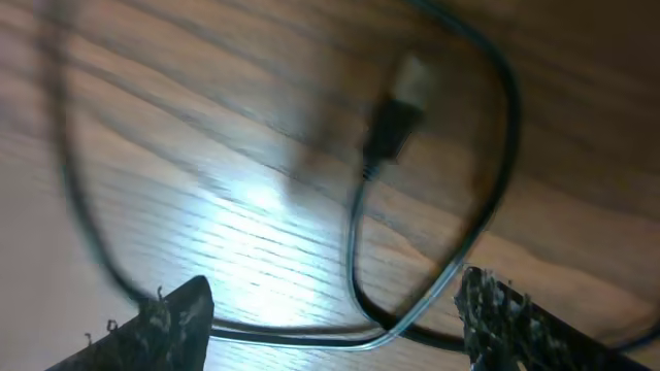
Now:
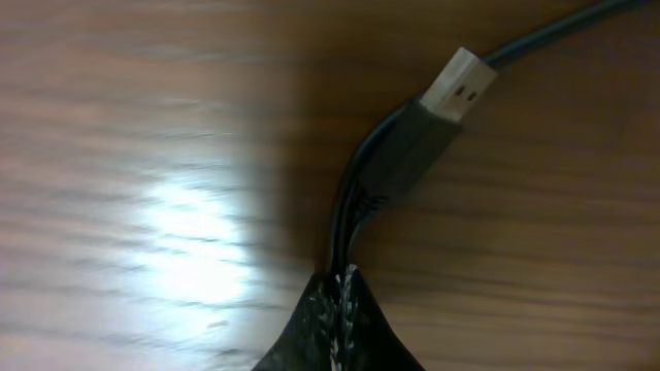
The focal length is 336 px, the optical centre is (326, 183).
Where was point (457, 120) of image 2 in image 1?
moved
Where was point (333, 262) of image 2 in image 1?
moved
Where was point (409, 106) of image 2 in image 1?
moved
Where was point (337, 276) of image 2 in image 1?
on the gripper
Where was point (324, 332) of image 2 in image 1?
on the gripper
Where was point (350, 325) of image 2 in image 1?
on the gripper
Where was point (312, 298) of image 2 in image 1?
on the gripper
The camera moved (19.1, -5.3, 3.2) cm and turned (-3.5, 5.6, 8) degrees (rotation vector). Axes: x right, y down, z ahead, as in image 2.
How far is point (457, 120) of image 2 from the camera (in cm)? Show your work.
Same point in image 1: it moved, so can't triangulate
Estimated depth ~ 8.0 cm
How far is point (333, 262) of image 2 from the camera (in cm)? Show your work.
Same point in image 1: it moved, so can't triangulate
Estimated depth ~ 9.1 cm
